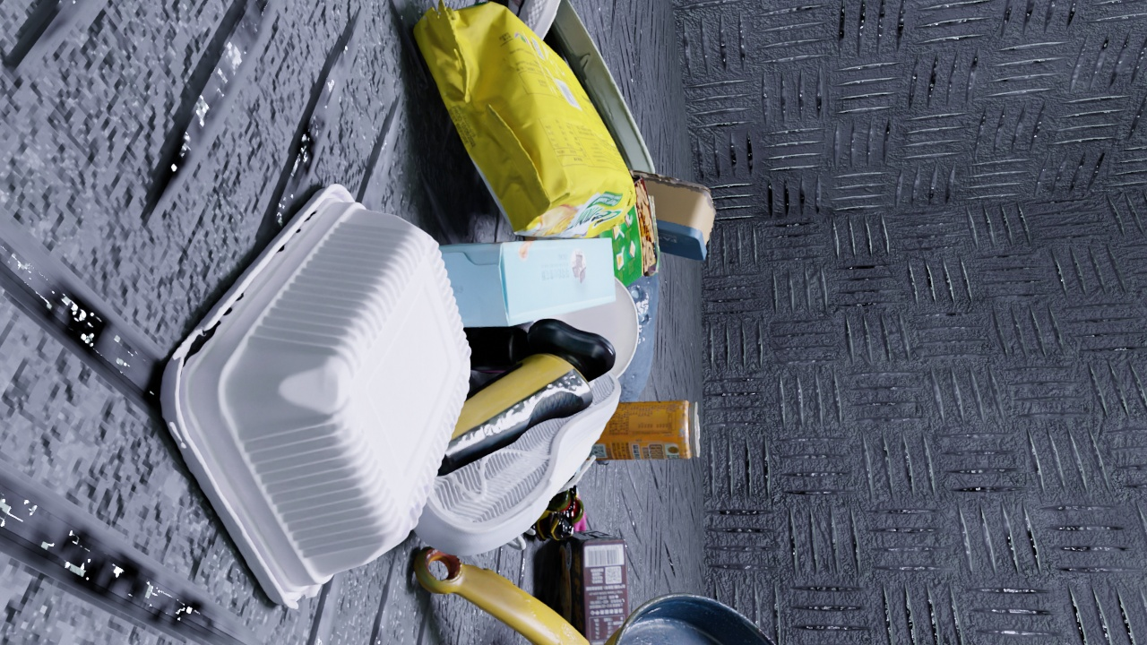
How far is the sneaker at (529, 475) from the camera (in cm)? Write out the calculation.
Opposite edges: (414, 530), (618, 403)
Real size across the view ≈ 16.7 cm
Apparent size = √((618 - 414)² + (530 - 403)²) = 240 px
Focal length ≈ 820 px
Distance from the camera = focal length · real size / apparent size = 820 · 16.7 / 240 = 57.1 cm
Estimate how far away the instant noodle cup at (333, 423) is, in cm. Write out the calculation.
Opposite edges: (440, 252), (212, 507)
Real size across the view ≈ 15.9 cm
Apparent size = √((440 - 212)² + (507 - 252)²) = 342 px
Distance from the camera = focal length · real size / apparent size = 820 · 15.9 / 342 = 38.1 cm
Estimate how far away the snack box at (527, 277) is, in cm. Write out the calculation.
Opposite edges: (451, 286), (616, 278)
Real size across the view ≈ 11.2 cm
Apparent size = √((616 - 451)² + (286 - 278)²) = 165 px
Distance from the camera = focal length · real size / apparent size = 820 · 11.2 / 165 = 55.7 cm
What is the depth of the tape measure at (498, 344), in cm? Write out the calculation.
Opposite edges: (469, 346), (527, 346)
Real size across the view ≈ 4.1 cm
Apparent size = 527 - 469 = 58 px
Distance from the camera = focal length · real size / apparent size = 820 · 4.1 / 58 = 58.0 cm
